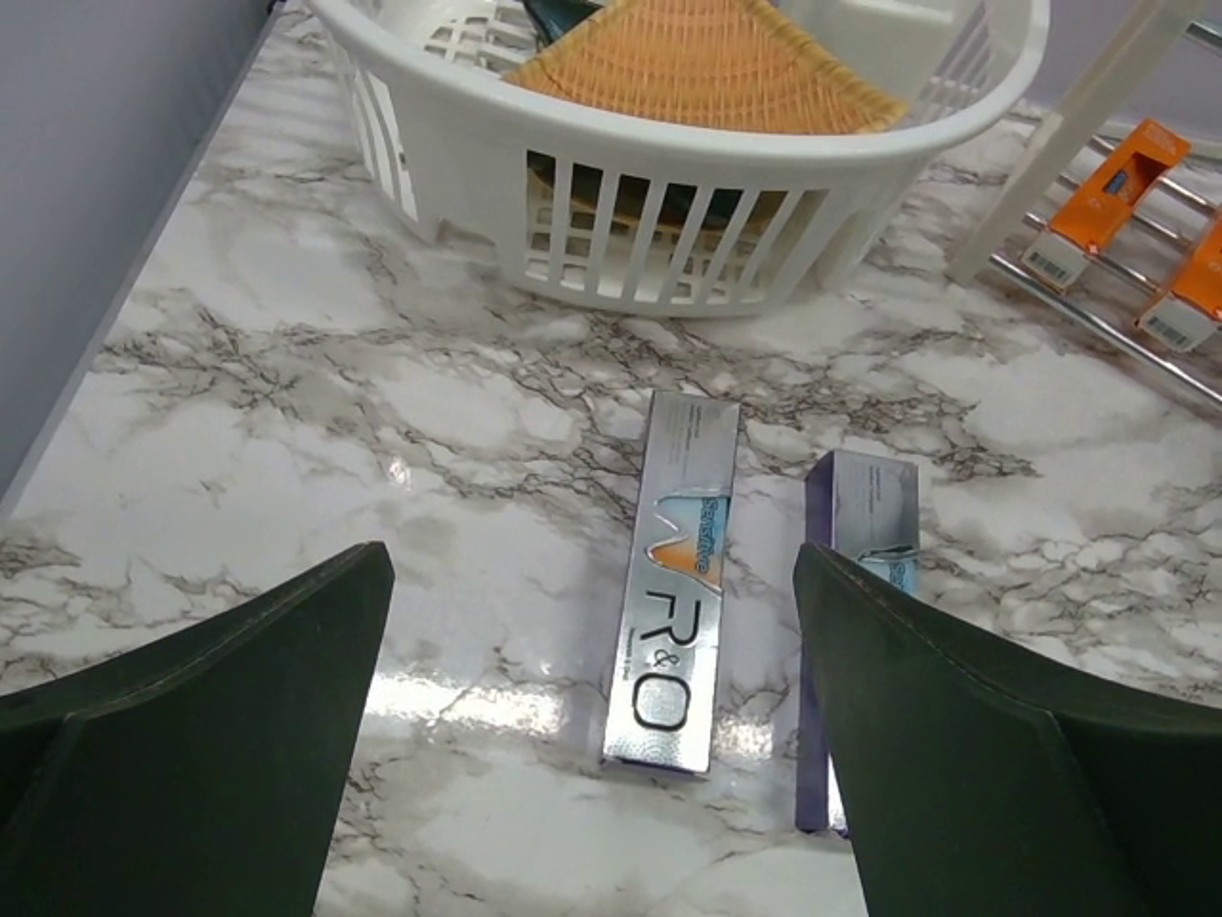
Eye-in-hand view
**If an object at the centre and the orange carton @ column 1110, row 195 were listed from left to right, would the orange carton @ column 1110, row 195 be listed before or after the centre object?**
after

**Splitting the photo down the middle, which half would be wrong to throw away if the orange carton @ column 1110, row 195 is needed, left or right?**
right

